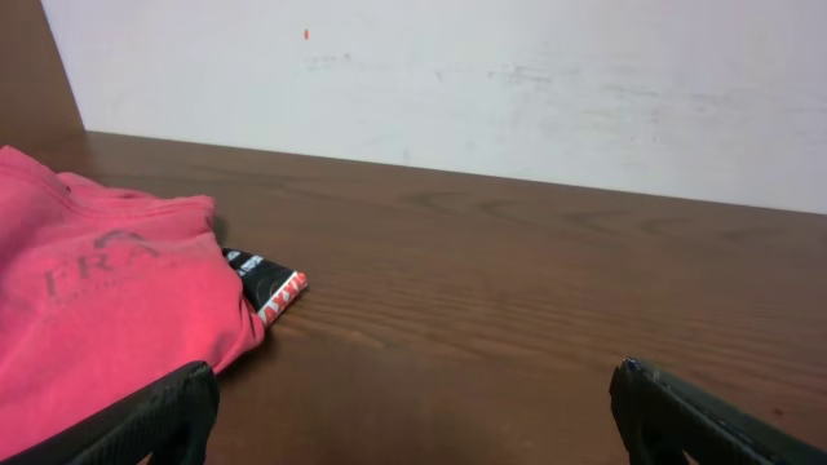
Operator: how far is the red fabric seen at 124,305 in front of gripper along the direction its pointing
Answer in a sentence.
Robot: Along the tool axis, the red fabric seen at 124,305 sits beyond the tool tip by 132 mm.
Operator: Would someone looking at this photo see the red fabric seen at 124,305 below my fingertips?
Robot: No.
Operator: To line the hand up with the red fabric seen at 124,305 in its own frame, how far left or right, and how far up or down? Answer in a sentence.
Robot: To line the gripper up with the red fabric seen at 124,305 in its own frame, it should move 173 mm left and 75 mm down.
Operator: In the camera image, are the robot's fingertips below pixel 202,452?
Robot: No.
